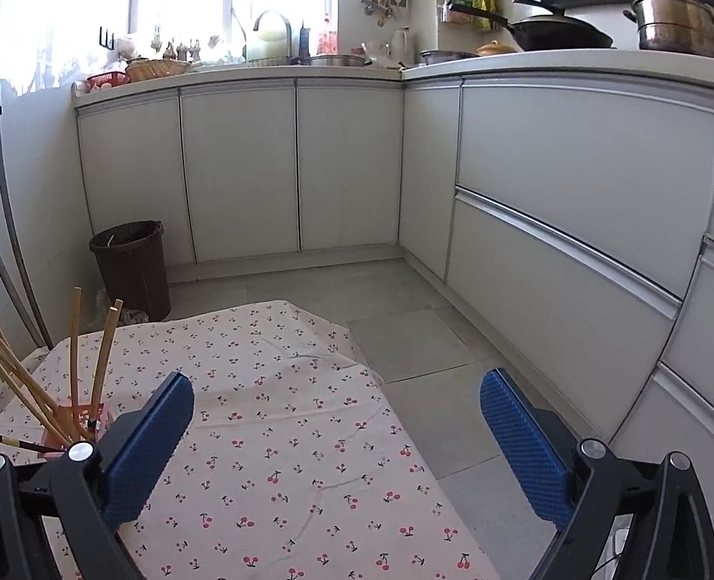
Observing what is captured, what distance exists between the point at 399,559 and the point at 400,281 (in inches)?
44.28

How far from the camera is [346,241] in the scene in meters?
1.391

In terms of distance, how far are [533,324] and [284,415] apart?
23.95 inches

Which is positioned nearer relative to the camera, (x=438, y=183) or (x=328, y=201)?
(x=438, y=183)

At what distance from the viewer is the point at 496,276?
881 mm

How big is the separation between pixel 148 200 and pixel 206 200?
0.215 metres

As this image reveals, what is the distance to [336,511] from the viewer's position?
310 millimetres

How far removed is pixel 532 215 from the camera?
0.715 metres

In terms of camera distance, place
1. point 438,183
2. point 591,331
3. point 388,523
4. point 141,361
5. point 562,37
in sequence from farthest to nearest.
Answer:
point 438,183
point 562,37
point 591,331
point 141,361
point 388,523

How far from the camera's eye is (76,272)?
900 millimetres

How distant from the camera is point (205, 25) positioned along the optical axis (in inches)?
51.58

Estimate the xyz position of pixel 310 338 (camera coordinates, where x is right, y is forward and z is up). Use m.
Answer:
(-0.073, 0.561, -0.077)

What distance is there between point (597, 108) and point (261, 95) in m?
0.999

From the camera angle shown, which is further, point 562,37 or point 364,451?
point 562,37

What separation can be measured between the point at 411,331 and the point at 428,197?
45.4cm

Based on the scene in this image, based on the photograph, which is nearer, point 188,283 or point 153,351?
point 153,351

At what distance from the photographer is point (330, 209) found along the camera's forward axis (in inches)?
51.49

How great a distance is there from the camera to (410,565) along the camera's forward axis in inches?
10.02

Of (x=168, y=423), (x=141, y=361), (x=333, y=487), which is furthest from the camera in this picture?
(x=141, y=361)

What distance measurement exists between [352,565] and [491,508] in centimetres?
40.8

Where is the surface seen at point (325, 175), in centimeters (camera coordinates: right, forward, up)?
(-11.0, 124.0, 41.3)

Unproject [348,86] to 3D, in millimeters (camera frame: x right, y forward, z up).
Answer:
(-22, 1112, 711)

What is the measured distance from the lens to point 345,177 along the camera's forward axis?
1.266m
